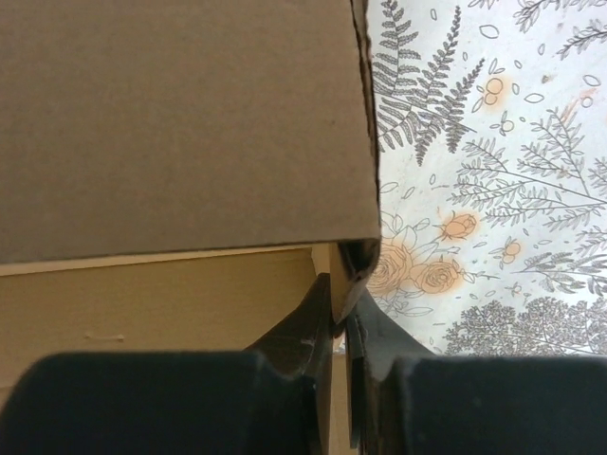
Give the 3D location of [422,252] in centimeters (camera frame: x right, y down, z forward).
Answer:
(7.6, 1.6, 25.4)

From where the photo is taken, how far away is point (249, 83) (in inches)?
2.68

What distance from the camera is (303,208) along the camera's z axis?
2.45 inches

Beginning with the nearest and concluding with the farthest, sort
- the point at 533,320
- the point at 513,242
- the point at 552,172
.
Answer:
the point at 552,172, the point at 513,242, the point at 533,320

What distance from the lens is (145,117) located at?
67 mm

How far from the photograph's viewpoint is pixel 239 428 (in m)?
0.031

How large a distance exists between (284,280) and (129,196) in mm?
169

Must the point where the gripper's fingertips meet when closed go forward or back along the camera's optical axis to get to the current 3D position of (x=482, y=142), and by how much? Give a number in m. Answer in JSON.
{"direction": "forward", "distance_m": 0.070}

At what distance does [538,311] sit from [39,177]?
31.7 cm

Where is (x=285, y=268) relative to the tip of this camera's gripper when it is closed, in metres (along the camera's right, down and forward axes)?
(-0.023, 0.003, 0.082)

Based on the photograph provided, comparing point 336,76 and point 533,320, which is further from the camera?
point 533,320

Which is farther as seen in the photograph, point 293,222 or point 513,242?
point 513,242

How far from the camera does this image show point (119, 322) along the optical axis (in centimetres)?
22.0

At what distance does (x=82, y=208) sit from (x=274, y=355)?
0.132 feet

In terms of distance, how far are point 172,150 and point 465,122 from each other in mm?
187

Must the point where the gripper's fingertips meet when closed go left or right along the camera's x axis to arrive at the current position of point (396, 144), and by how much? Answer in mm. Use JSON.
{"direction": "right", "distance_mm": 37}

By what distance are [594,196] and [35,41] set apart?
28.2cm

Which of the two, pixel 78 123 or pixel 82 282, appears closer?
pixel 78 123

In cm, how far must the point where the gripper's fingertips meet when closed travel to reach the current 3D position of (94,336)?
14.1

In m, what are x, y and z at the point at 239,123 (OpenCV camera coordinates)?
(-0.010, -0.016, 0.066)

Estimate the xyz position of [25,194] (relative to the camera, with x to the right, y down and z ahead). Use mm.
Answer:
(-41, -5, 64)

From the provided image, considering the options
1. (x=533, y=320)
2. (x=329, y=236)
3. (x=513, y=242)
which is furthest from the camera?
(x=533, y=320)

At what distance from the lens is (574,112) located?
21.2cm

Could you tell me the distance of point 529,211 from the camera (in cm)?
24.3

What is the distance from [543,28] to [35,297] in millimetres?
294

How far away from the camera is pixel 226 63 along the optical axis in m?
0.069

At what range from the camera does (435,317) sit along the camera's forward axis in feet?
0.931
